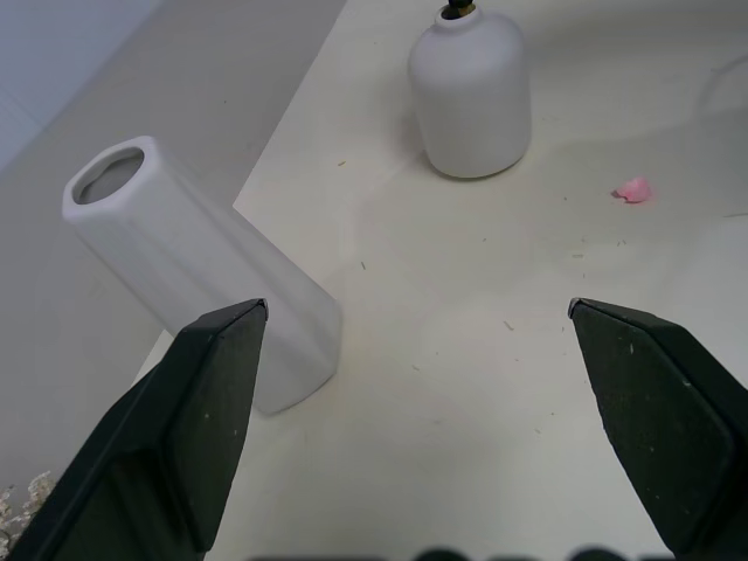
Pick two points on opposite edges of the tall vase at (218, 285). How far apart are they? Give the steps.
Real size ~ 15.4 cm
Edge pixels: (86, 166), (325, 381)
Size in the image = sqrt((325 - 86)**2 + (381 - 166)**2) = 321 px
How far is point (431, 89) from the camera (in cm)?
26.4
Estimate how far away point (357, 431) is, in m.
0.24
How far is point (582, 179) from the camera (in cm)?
28.3
